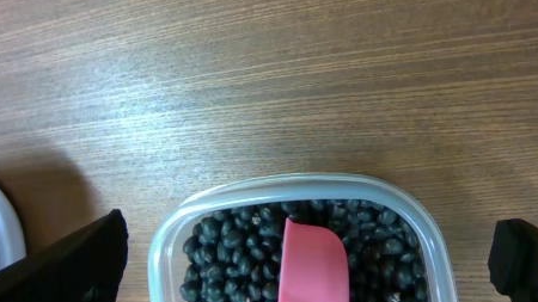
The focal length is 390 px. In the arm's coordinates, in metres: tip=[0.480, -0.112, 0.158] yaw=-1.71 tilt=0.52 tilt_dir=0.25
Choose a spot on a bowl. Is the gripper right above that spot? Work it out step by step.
Bowl: pixel (301, 185)
Where the gripper would land: (359, 175)
Gap right in the image ≈ -0.028 m
Gap up in the image ≈ -0.006 m
Image right, in the arm's axes = (cos(yaw), sin(yaw)) = (cos(-1.71), sin(-1.71)) = (-0.139, -0.990)
Image up, in the arm's axes = (-sin(yaw), cos(yaw)) = (0.990, -0.139)
Move = gap right × image right + gap up × image up = -0.028 × (-0.139, -0.990) + (-0.006) × (0.990, -0.139) = (-0.002, 0.029) m
New position = tip + move = (0.480, -0.112) + (-0.002, 0.029) = (0.478, -0.083) m
Length of the move = √((-0.002)² + 0.029²) = 0.029 m
Lined up (within 0.02 m)? 0.029 ≥ 0.02, so no
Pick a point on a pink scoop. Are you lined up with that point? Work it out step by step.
Pink scoop: pixel (315, 260)
Where the gripper would land: (359, 175)
Gap right in the image ≈ -0.022 m
Gap up in the image ≈ -0.044 m
Image right, in the arm's axes = (cos(yaw), sin(yaw)) = (cos(-1.71), sin(-1.71)) = (-0.139, -0.990)
Image up, in the arm's axes = (-sin(yaw), cos(yaw)) = (0.990, -0.139)
Move = gap right × image right + gap up × image up = -0.022 × (-0.139, -0.990) + (-0.044) × (0.990, -0.139) = (-0.041, 0.028) m
New position = tip + move = (0.480, -0.112) + (-0.041, 0.028) = (0.439, -0.084) m
Length of the move = √((-0.041)² + 0.028²) = 0.050 m
Lined up (within 0.02 m)? 0.050 ≥ 0.02, so no
